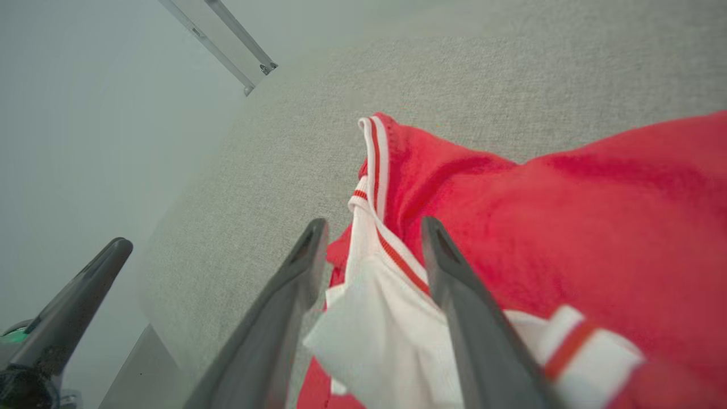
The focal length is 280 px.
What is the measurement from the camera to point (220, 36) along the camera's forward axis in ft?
2.904

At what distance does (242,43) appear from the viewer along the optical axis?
35.57 inches

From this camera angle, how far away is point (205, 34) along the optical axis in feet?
2.861

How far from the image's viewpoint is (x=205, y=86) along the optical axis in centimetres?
83.2
